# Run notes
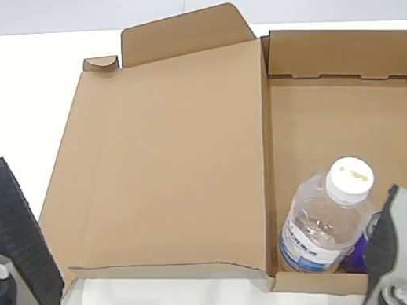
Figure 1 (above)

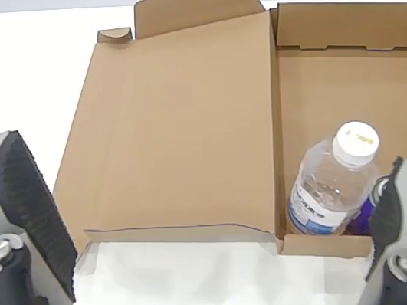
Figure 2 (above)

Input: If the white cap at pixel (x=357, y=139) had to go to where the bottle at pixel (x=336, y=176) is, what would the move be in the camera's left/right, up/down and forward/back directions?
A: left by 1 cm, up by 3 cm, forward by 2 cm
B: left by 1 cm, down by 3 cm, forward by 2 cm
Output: B: left by 1 cm, down by 3 cm, forward by 2 cm
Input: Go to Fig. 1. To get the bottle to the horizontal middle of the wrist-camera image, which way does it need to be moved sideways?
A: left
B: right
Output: A: left
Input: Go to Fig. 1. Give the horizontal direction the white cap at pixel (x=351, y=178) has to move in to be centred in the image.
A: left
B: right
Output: A: left
